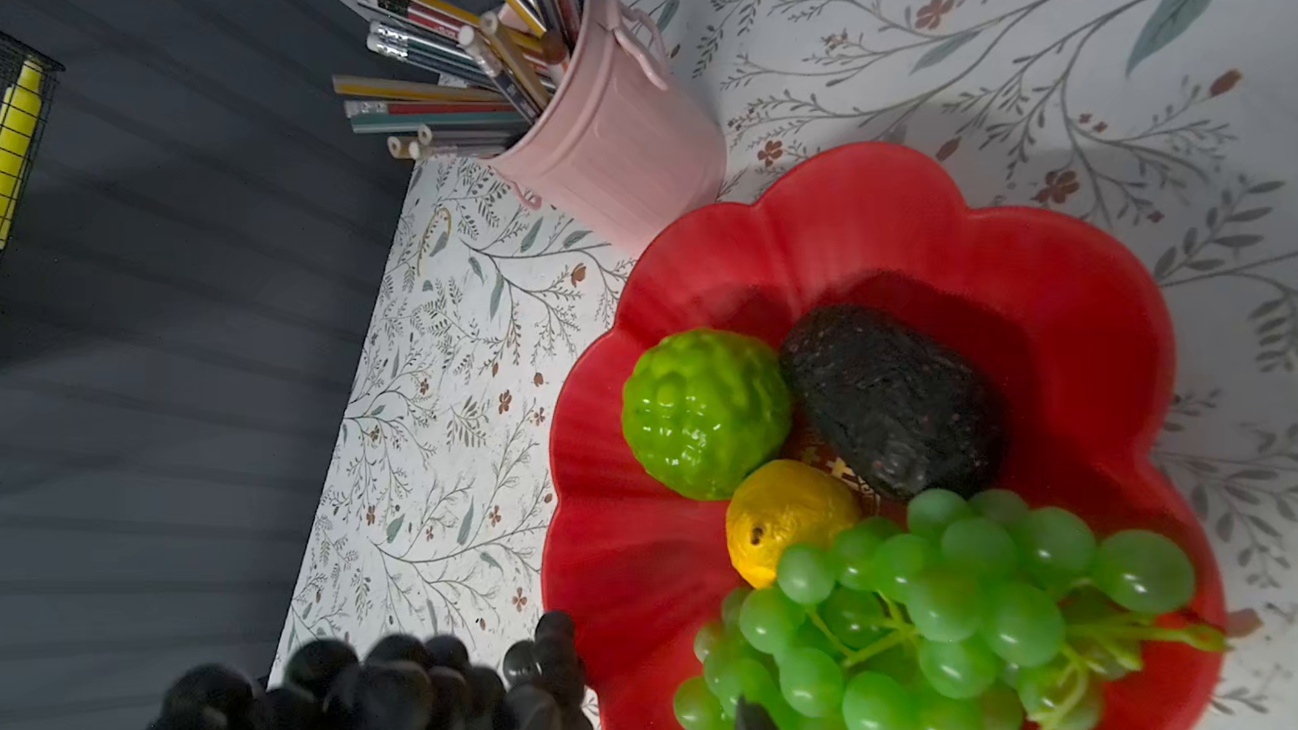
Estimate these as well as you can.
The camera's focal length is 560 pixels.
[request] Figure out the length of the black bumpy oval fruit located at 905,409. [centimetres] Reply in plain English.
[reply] The physical length of the black bumpy oval fruit located at 905,409 comes to roughly 8.4 centimetres.
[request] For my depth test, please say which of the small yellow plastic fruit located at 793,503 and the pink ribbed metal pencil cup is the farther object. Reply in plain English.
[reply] Checking the small yellow plastic fruit located at 793,503 against the pink ribbed metal pencil cup, the farther from the camera turns out to be the pink ribbed metal pencil cup.
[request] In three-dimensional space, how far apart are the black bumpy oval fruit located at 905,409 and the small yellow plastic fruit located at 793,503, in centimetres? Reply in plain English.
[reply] Straight-line distance, the black bumpy oval fruit located at 905,409 to the small yellow plastic fruit located at 793,503: 4.9 centimetres.
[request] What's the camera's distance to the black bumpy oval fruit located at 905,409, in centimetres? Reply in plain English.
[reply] The estimated depth of the black bumpy oval fruit located at 905,409 from the camera is 17.9 centimetres.
